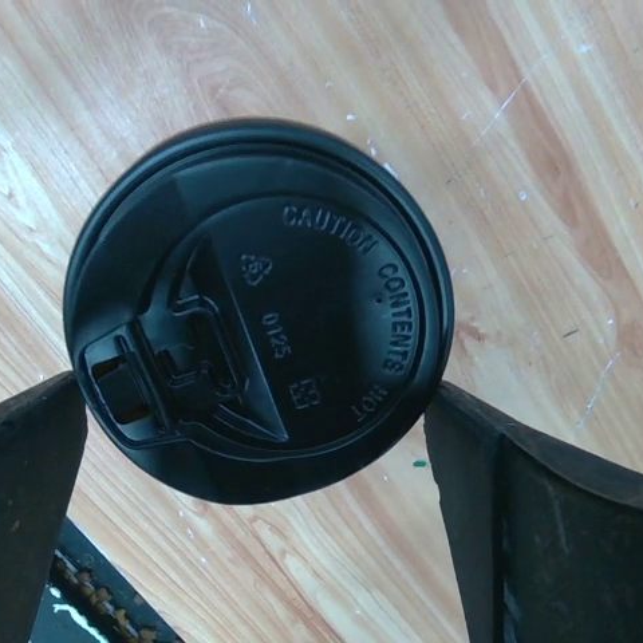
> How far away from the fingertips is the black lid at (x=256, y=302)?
about 4.0 centimeters
